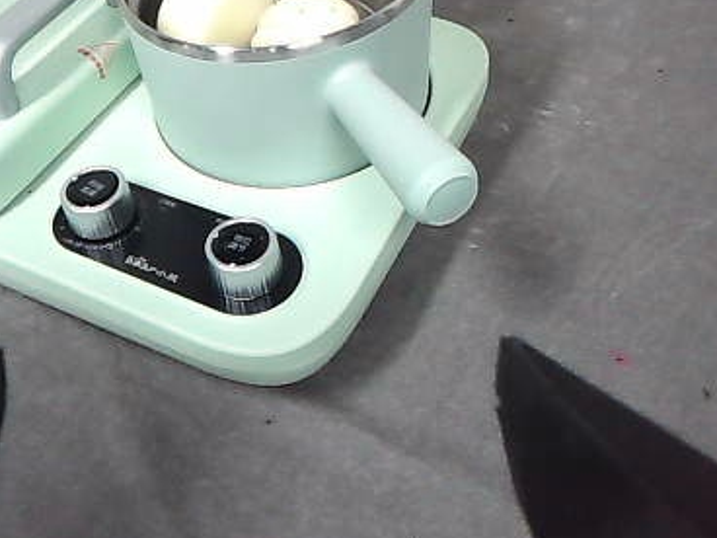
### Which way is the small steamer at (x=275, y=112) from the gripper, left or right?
right

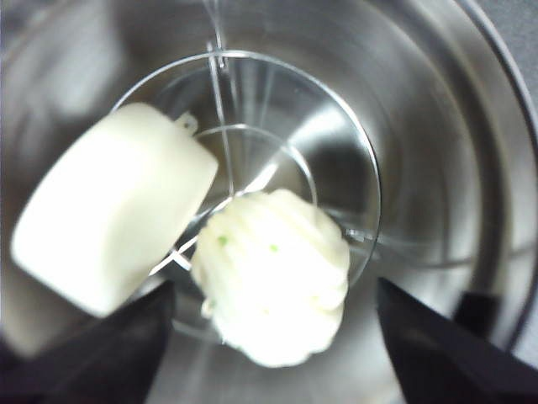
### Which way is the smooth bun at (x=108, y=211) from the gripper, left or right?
left

